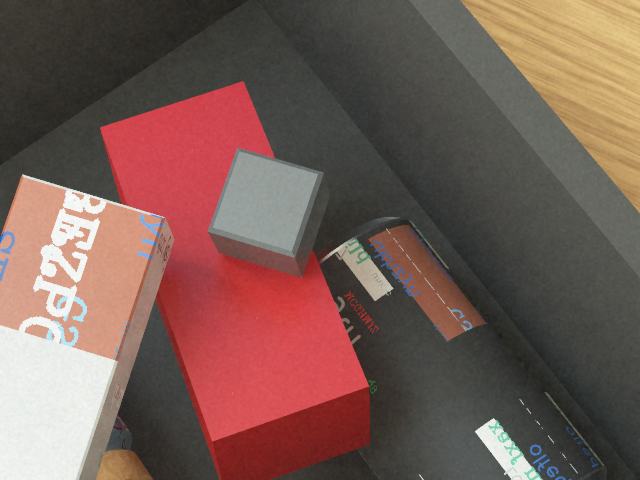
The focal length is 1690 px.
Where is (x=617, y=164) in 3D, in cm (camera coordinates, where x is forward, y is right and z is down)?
(67.0, 11.8, -3.0)

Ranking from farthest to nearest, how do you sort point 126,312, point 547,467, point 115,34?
point 115,34, point 547,467, point 126,312

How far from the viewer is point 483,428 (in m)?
0.569

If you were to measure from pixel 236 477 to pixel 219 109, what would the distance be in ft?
0.405

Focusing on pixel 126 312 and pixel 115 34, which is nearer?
pixel 126 312

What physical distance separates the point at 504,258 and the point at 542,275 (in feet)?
0.108

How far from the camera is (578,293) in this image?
0.543m

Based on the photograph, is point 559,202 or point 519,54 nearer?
point 559,202

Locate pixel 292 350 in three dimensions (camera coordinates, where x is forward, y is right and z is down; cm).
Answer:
(52.9, -0.9, 3.5)

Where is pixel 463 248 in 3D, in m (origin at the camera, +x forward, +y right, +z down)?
(0.645, 0.055, 0.003)

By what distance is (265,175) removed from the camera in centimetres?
52.1

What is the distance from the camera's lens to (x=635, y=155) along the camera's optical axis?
67.1 cm

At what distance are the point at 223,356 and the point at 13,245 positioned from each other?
76mm

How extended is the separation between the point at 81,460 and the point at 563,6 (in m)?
0.311

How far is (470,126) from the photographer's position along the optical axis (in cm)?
53.5

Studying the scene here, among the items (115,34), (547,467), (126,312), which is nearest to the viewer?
(126,312)

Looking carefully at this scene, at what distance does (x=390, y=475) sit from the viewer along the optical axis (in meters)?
0.585

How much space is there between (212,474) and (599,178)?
21.8 cm

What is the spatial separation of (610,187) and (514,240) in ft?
0.291

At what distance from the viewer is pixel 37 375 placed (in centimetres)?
49.1

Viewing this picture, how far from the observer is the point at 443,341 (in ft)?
1.905

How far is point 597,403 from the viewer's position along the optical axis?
60.9 centimetres
